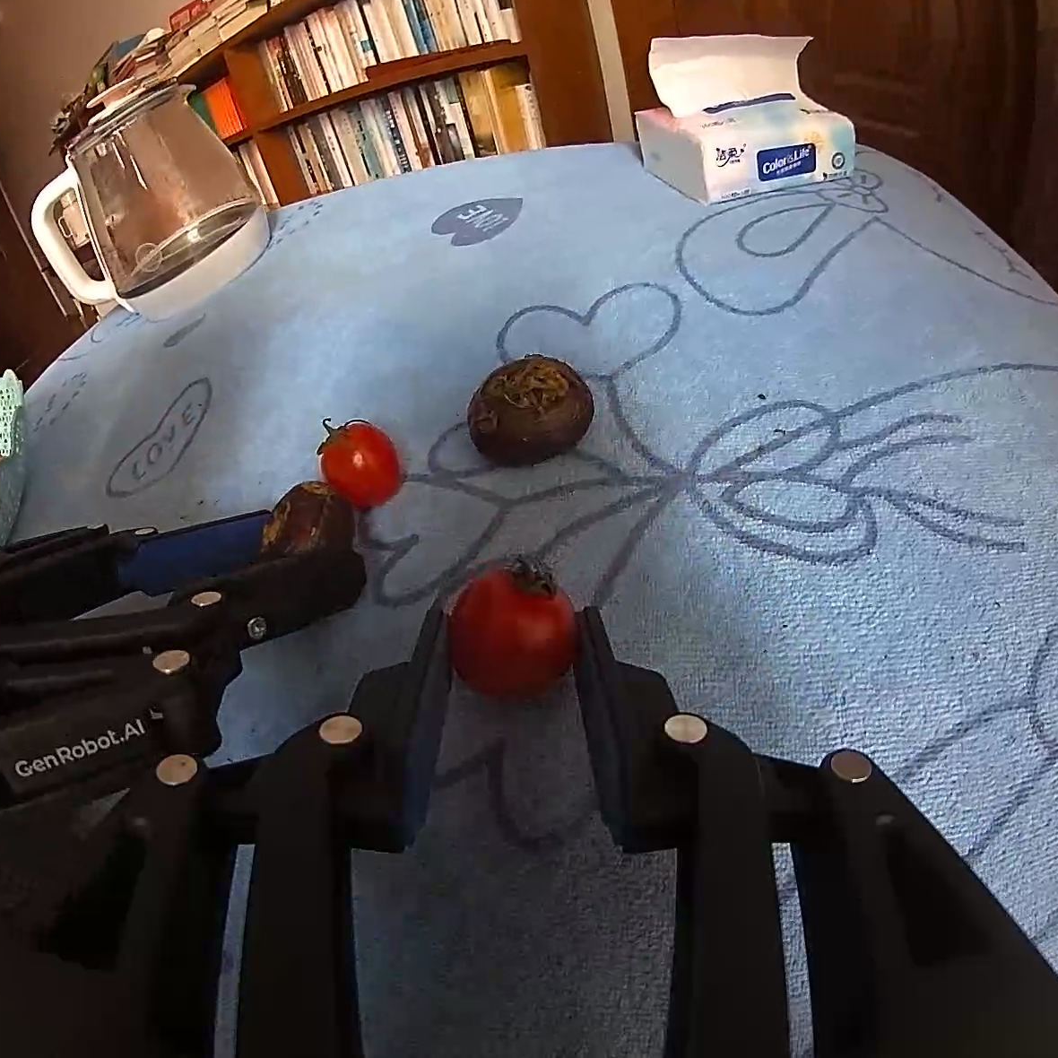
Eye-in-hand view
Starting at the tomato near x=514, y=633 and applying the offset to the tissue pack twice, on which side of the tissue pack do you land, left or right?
right
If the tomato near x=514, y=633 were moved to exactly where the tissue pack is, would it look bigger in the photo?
no
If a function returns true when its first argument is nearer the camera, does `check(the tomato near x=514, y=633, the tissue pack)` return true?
yes
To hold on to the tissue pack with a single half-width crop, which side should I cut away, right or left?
left
